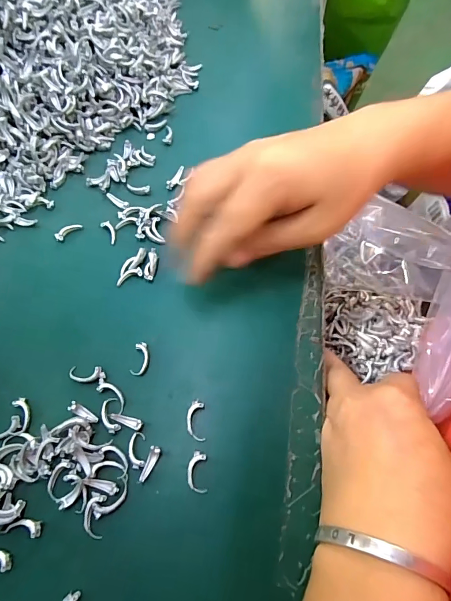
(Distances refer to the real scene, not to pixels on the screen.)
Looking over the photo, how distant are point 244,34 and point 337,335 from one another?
30.3 cm

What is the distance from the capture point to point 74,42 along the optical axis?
1.001ft

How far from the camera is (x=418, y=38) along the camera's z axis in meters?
1.451

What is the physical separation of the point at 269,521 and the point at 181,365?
0.332ft

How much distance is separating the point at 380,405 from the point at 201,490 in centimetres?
10.8

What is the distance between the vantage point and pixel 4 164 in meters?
0.298

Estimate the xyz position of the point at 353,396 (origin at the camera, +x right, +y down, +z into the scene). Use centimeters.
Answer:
(7.1, 5.4, 22.0)

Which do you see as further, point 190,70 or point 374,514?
point 190,70

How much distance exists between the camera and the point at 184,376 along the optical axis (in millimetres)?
243

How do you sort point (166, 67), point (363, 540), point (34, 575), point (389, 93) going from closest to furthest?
point (363, 540), point (34, 575), point (166, 67), point (389, 93)

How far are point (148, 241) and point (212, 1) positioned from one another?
0.953 feet

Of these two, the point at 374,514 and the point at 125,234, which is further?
the point at 125,234

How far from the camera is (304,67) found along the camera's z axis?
0.356 meters

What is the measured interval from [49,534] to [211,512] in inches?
3.55

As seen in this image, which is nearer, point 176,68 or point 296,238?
point 296,238

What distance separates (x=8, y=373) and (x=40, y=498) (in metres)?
0.080

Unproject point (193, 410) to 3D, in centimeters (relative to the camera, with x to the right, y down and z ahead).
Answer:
(-2.0, 6.6, 22.8)

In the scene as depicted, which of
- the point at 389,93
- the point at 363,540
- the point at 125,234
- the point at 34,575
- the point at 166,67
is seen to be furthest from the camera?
the point at 389,93

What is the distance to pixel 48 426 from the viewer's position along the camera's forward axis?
0.222 metres

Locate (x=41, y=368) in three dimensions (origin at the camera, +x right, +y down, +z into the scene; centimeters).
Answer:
(-12.0, 4.4, 24.0)

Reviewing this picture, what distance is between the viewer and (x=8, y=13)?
293 millimetres

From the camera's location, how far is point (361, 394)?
0.718 feet

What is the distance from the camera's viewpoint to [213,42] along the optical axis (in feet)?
1.208
